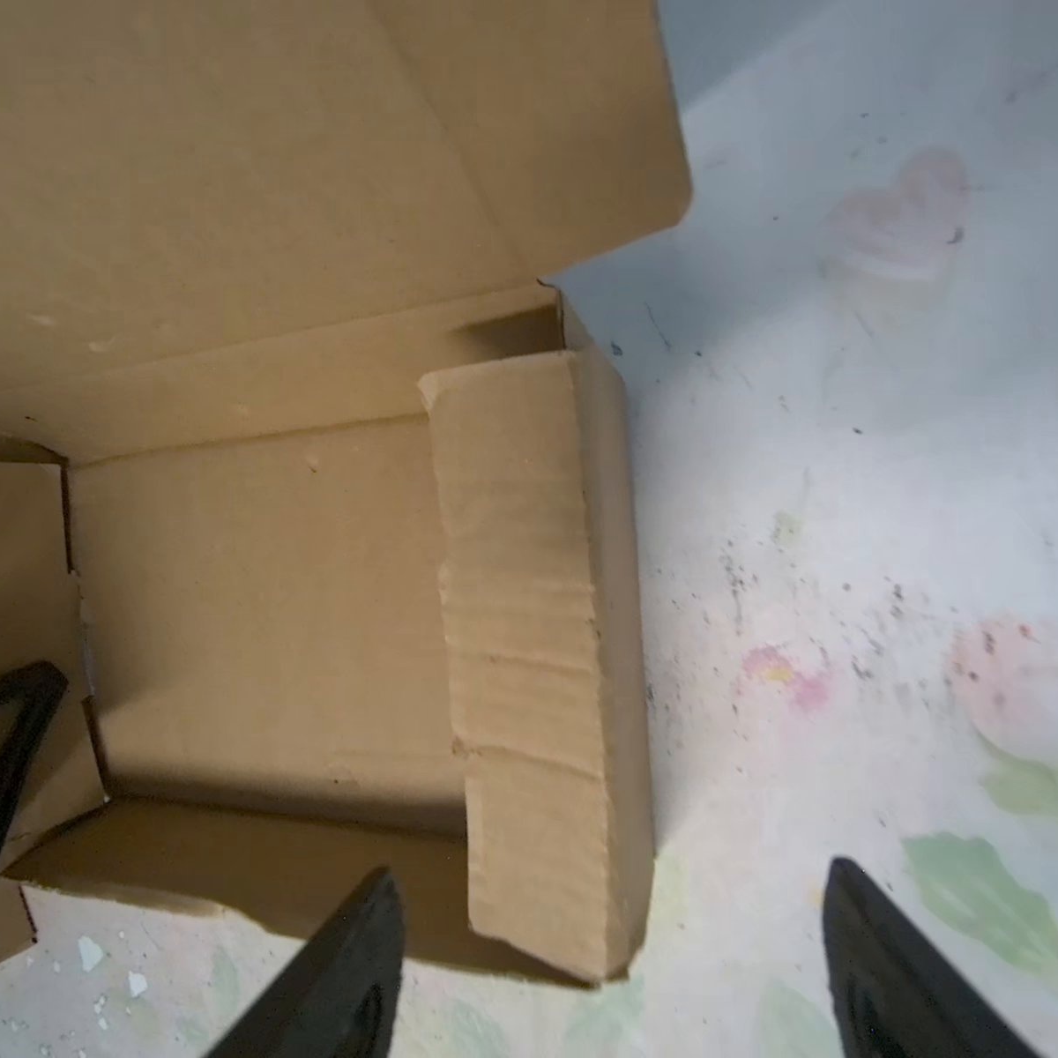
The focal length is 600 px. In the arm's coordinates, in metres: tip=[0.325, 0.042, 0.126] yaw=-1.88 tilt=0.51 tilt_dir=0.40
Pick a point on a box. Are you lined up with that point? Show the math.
Box: at (181, 240)
Where the gripper would land: (712, 685)
Error right in the picture ≈ -0.099 m
Error up in the picture ≈ 0.110 m
Picture right, in the arm's axes = (cos(yaw), sin(yaw)) = (cos(-1.88), sin(-1.88)) = (-0.304, -0.953)
Picture up, in the arm's axes = (-sin(yaw), cos(yaw)) = (0.953, -0.304)
Move = error right × picture right + error up × picture up = -0.099 × (-0.304, -0.953) + 0.110 × (0.953, -0.304) = (0.135, 0.061) m
New position = tip + move = (0.325, 0.042) + (0.135, 0.061) = (0.460, 0.103) m
Distance to move = √(0.135² + 0.061²) = 0.148 m
Lined up (within 0.02 m)? 0.148 ≥ 0.02, so no
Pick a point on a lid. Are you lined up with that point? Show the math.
Lid: at (52, 189)
Where the gripper would land: (712, 685)
Error right in the picture ≈ -0.108 m
Error up in the picture ≈ 0.114 m
Picture right, in the arm's axes = (cos(yaw), sin(yaw)) = (cos(-1.88), sin(-1.88)) = (-0.304, -0.953)
Picture up, in the arm's axes = (-sin(yaw), cos(yaw)) = (0.953, -0.304)
Move = error right × picture right + error up × picture up = -0.108 × (-0.304, -0.953) + 0.114 × (0.953, -0.304) = (0.141, 0.068) m
New position = tip + move = (0.325, 0.042) + (0.141, 0.068) = (0.466, 0.110) m
Distance to move = √(0.141² + 0.068²) = 0.157 m
Lined up (within 0.02 m)? 0.157 ≥ 0.02, so no
